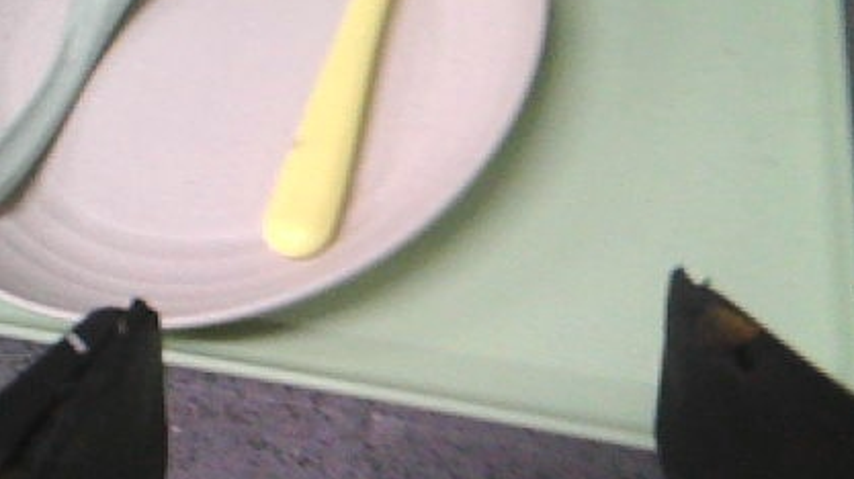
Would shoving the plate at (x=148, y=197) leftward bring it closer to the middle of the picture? no
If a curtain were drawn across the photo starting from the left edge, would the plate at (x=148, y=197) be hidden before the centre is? yes
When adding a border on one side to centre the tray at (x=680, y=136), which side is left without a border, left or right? left
